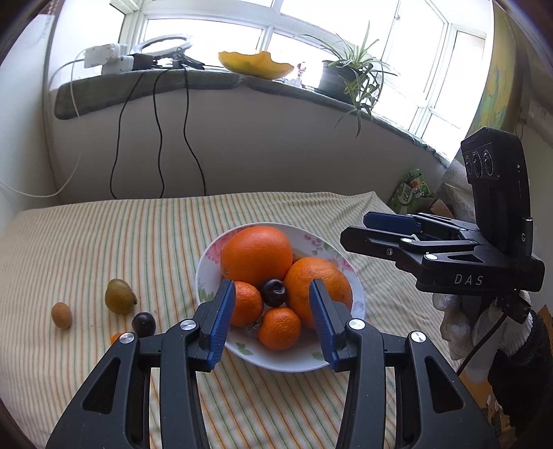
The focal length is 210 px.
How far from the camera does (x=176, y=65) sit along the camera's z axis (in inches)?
12.48

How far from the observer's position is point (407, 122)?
1548 millimetres

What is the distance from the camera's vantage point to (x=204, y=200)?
320mm

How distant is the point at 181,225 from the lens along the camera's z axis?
27.1 cm

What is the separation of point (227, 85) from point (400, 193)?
2.603 feet

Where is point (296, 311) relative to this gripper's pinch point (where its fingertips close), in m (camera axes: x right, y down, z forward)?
(0.021, 0.035, 0.039)

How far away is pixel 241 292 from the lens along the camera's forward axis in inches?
6.23

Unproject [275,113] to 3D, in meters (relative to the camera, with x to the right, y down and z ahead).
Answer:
(0.008, -0.263, 0.435)

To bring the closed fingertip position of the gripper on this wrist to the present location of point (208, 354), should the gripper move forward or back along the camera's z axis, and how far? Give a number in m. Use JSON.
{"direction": "back", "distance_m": 0.063}

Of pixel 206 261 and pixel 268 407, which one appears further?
pixel 206 261

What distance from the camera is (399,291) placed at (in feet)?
0.890

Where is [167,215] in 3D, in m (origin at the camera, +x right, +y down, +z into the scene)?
(-0.149, -0.019, 0.277)

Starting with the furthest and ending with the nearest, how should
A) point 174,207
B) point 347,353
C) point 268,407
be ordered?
point 174,207 > point 268,407 > point 347,353

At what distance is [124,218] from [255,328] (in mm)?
232

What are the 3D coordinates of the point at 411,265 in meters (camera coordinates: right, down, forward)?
(0.082, 0.021, 0.104)

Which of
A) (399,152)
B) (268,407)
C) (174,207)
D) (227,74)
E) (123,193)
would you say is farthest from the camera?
(399,152)

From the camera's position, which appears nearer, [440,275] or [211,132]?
[440,275]

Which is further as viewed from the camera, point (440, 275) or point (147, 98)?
point (147, 98)

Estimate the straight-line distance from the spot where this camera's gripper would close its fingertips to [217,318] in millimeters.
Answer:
52

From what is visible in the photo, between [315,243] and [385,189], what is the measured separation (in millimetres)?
683

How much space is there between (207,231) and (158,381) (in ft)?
0.647

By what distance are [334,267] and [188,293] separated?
148 millimetres

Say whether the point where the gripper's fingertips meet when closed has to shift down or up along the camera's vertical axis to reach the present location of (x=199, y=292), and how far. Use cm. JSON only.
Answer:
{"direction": "down", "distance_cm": 2.1}

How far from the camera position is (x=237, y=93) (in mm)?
372

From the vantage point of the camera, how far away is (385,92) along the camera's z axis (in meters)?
1.244

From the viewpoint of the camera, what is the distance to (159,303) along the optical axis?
0.599 ft

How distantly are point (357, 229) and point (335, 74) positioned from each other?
542 mm
